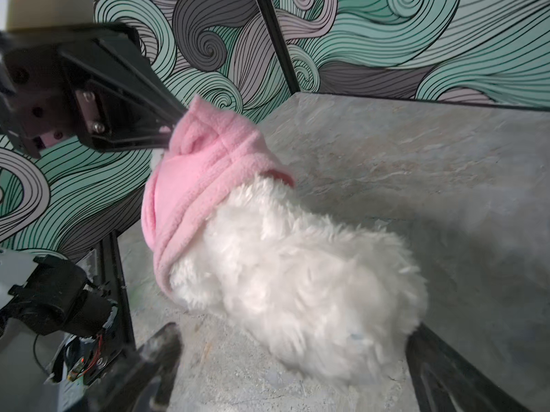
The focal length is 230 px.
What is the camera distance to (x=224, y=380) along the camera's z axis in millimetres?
305

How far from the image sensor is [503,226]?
269mm

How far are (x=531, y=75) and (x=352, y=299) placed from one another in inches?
21.94

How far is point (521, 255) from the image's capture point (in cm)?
24.3

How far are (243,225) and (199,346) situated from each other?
31.2 cm

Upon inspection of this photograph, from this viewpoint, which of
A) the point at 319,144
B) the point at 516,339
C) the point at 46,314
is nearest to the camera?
the point at 516,339

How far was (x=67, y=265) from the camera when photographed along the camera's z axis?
407 mm

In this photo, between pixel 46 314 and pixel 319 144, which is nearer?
pixel 46 314

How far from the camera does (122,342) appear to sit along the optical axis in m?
0.41

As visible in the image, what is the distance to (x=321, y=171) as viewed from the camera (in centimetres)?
48.7

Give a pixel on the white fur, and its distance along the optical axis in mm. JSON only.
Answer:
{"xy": [292, 278], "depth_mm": 86}

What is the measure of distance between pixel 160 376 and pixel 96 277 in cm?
63.4

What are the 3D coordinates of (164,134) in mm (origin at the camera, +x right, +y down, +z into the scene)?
(-73, -45, 162)

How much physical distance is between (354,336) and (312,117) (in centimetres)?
65.1

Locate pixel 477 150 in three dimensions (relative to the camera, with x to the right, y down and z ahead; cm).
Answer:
(33.2, -8.5, 35.2)

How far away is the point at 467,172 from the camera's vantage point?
0.34 meters

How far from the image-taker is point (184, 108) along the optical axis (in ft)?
0.52

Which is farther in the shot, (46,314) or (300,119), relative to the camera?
(300,119)
